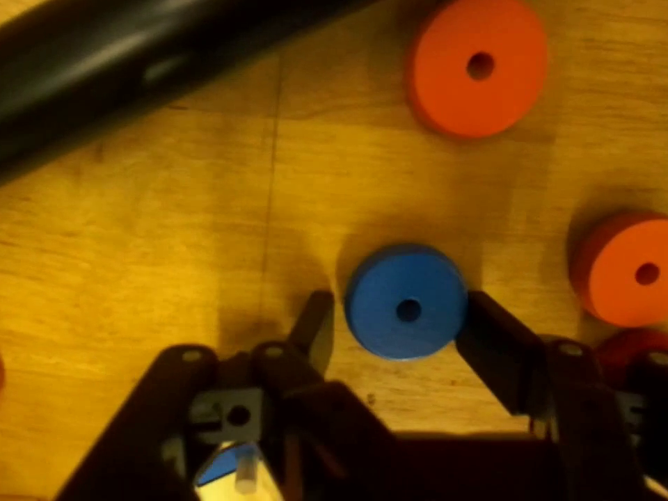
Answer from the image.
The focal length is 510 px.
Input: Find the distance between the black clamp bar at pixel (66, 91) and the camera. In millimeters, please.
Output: 96 millimeters
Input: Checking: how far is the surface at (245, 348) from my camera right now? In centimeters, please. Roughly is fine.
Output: 16 centimeters
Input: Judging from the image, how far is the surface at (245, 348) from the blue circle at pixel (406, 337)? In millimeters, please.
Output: 52 millimeters
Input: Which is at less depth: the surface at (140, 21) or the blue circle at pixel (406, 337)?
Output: the surface at (140, 21)
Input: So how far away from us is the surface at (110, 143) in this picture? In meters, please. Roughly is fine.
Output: 0.14 meters
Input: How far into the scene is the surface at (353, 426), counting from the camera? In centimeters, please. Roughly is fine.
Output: 9 centimeters
